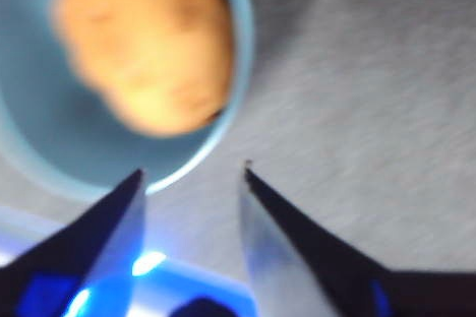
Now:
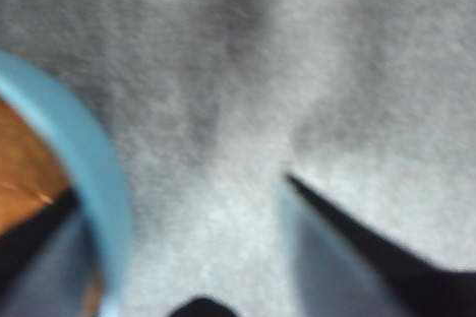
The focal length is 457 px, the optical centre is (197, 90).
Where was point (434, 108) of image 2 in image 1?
out of view
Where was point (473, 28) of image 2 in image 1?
out of view
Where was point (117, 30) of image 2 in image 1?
out of view
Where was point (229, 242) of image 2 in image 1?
on the gripper
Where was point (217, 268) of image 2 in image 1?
on the gripper
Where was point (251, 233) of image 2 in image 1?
on the gripper
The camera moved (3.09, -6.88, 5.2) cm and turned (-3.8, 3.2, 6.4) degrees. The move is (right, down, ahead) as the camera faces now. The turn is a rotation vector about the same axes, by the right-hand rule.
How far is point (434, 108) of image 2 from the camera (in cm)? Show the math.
In image 1: out of view, so can't triangulate
Depth by eye ≈ 13.2 cm
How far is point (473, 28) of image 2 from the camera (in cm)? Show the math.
In image 1: out of view, so can't triangulate
Depth by eye ≈ 12.4 cm
